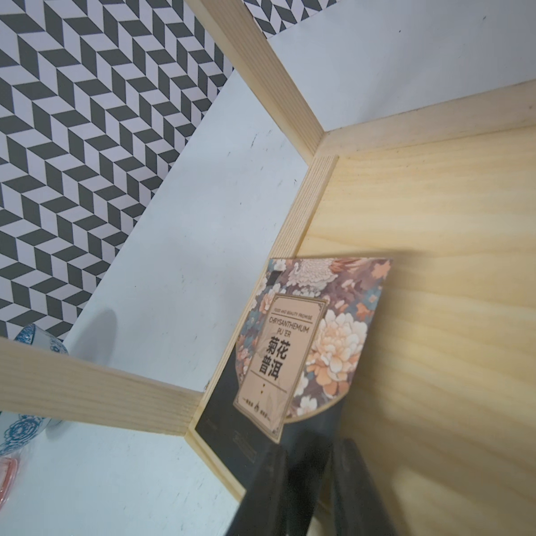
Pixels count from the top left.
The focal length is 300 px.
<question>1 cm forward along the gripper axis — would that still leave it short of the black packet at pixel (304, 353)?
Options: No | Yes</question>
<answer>Yes</answer>
